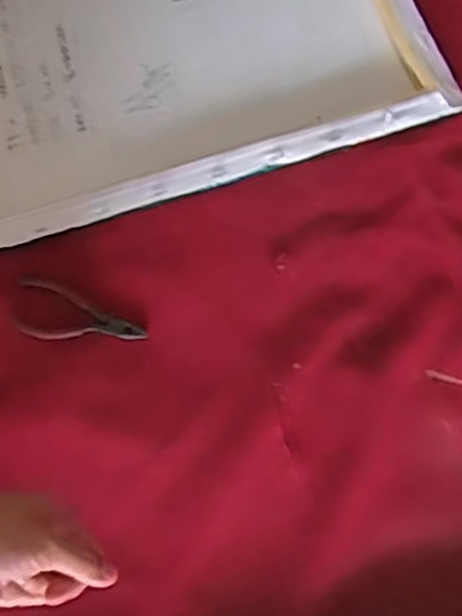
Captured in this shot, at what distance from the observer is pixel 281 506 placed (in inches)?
22.99

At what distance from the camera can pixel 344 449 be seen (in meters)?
0.597

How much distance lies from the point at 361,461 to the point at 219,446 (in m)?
0.108

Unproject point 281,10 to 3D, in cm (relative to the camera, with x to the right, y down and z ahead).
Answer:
(4.9, -27.7, 62.8)

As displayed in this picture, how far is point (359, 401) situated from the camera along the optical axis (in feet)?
1.981

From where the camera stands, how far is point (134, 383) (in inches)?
23.20

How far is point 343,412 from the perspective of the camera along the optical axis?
0.601m

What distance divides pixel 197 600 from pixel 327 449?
0.146 metres

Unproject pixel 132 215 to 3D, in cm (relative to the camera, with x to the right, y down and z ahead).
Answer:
(-8.4, -7.9, 59.0)

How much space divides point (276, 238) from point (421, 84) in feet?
0.619

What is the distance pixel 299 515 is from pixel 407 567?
8.7 centimetres

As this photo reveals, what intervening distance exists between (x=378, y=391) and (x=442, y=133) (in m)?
0.231

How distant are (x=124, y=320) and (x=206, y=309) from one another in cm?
6.9

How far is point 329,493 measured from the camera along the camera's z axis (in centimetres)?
59.0

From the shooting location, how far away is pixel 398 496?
59.9 centimetres

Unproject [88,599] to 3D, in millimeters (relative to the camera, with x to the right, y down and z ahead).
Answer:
(-109, 209, 560)

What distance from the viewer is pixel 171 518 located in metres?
0.577

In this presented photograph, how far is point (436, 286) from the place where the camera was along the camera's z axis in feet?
2.032
